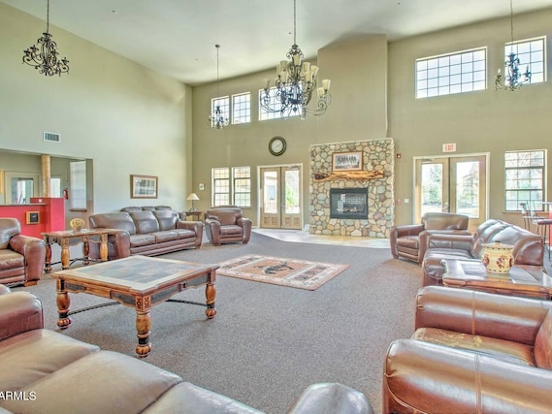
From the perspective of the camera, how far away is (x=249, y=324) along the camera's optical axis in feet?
9.20

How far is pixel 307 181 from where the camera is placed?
33.0 ft

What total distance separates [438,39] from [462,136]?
2.72m

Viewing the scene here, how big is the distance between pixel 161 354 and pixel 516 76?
7589 millimetres

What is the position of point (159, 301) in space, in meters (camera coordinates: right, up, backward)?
(-0.94, -0.76, -2.43)

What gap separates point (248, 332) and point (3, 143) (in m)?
7.74

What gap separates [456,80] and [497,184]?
9.65ft

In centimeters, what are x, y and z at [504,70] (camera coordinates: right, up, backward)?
(561, 335, -732)

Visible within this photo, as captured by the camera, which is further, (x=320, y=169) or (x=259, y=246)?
(x=320, y=169)

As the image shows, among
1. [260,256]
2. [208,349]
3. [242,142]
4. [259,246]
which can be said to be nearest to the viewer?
[208,349]

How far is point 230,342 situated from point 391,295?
2.11 metres

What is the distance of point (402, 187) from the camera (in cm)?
858

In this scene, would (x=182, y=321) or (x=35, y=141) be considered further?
(x=35, y=141)

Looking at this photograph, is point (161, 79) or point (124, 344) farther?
point (161, 79)

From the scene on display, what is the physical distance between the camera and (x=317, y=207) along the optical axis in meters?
9.41

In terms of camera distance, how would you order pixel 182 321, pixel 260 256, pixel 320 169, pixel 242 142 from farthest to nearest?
pixel 242 142
pixel 320 169
pixel 260 256
pixel 182 321

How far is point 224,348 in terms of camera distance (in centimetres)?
235

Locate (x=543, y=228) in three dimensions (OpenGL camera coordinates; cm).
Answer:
(613, -49, -683)

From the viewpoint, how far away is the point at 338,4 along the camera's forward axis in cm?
664

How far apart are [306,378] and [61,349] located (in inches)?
54.6

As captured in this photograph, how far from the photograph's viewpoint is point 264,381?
6.32 ft

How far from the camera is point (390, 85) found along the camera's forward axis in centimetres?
863

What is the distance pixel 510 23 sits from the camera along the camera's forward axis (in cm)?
727
